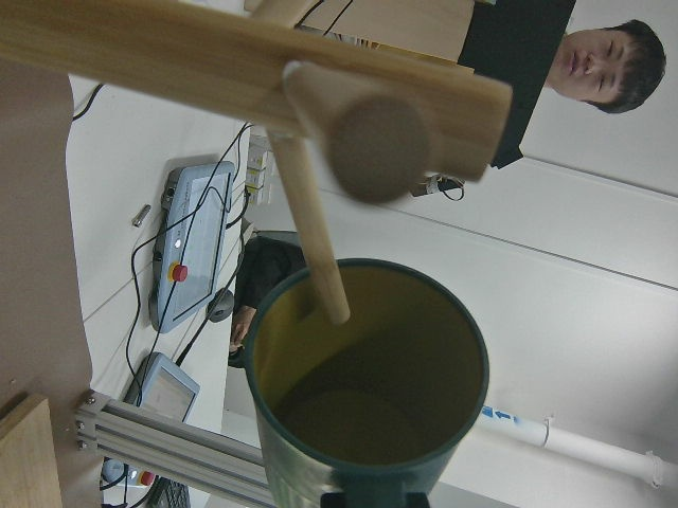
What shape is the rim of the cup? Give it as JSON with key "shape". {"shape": "round"}
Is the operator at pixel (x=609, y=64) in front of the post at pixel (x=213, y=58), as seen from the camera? No.
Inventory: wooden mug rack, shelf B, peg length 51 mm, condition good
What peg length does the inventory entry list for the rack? 51 mm
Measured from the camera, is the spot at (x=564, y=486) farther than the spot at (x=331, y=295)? Yes.
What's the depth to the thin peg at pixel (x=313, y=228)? The depth is 0.146 metres.
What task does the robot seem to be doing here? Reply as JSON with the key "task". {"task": "hanging a cup on a wooden rack or taking it off"}
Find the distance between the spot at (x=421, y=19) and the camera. About 0.842 metres from the camera.
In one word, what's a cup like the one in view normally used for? Drinking
